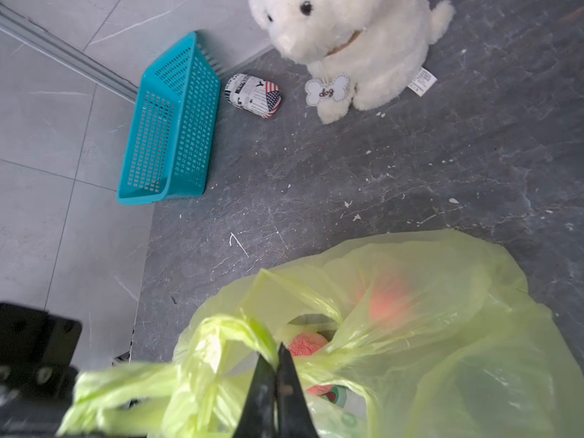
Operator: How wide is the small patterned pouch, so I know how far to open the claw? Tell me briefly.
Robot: About 6.3 cm.
